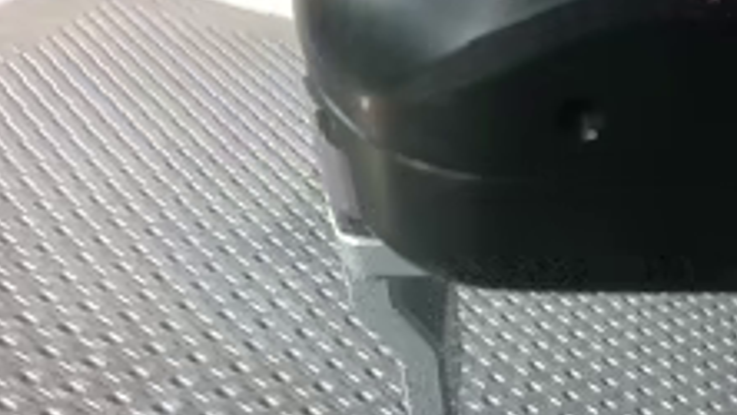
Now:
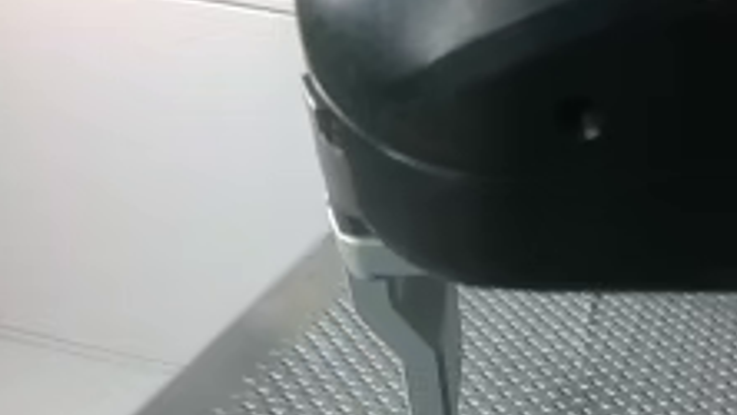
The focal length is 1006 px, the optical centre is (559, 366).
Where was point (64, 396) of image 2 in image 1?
out of view
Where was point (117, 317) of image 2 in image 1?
out of view
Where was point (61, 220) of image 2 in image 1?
out of view
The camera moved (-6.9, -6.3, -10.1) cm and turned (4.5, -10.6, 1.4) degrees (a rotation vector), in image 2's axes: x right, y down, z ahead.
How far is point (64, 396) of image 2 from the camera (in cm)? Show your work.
Same point in image 1: out of view, so can't triangulate
Estimated depth ~ 181.0 cm
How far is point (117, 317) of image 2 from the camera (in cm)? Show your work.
Same point in image 1: out of view, so can't triangulate
Estimated depth ~ 183.1 cm
